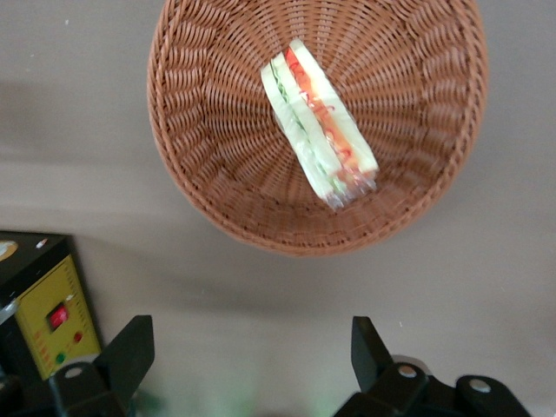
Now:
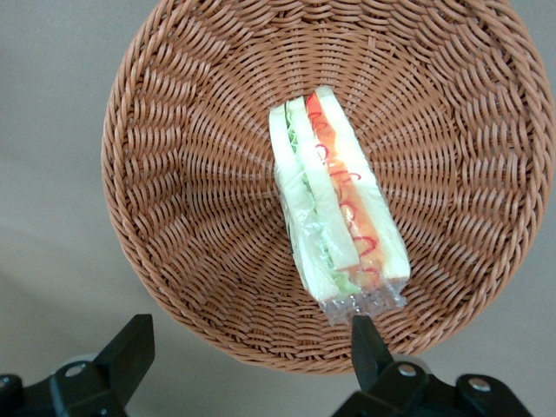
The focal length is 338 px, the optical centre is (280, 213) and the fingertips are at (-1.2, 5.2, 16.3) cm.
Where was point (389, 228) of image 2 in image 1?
[357, 140]
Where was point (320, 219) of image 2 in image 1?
[312, 146]
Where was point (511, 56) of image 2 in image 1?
out of view
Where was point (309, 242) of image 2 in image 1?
[309, 163]
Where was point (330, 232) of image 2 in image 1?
[321, 151]
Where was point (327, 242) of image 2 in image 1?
[319, 161]
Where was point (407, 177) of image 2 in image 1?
[380, 89]
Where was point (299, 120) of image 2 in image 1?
[283, 73]
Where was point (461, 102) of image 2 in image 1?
[408, 15]
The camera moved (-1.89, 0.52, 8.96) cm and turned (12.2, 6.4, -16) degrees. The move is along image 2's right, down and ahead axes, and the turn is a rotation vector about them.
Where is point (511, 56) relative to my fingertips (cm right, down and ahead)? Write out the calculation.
In image 1: out of view, so can't triangulate
Depth by eye ≈ 19.9 cm
Right of the camera = (x − centre x) × depth ÷ focal length = (511 − 280) × 19.9 ÷ 338 = 13.6 cm
Down from the camera = (y − centre y) × depth ÷ focal length = (56 − 213) × 19.9 ÷ 338 = -9.2 cm
Offset = (right, down, depth) − fingertips = (13.6, -9.2, 19.9) − (-1.2, 5.2, 16.3) = (14.8, -14.4, 3.6) cm
Between the fingers? no
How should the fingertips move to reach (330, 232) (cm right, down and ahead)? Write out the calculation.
In image 1: (321, 151)
Lens distortion: small
Corrected for the turn = (321, 151) rotated by (-12.2, -6.4, 16) degrees = (288, 231)
Parallax in x = 288 − 330 = -42 px
Pixels from centre = 288 − 280 = 8 px
Depth = (focal length × move right − pixels from centre × move ahead) ÷ parallax = (338 × (-1.89) − 8 × 8.96) ÷ (-42) = (-638.82 − 71.68) ÷ (-42) = -710.5 ÷ (-42) = 16.9 cm
Right of the camera = (x − centre x) × depth ÷ focal length = (330 − 280) × 16.9 ÷ 338 = 2.5 cm
Down from the camera = (y − centre y) × depth ÷ focal length = (232 − 213) × 16.9 ÷ 338 = 0.9 cm
Offset = (right, down, depth) − fingertips = (2.5, 0.9, 16.9) − (-1.2, 5.2, 16.3) = (3.7, -4.3, 0.6) cm
Between the fingers? no
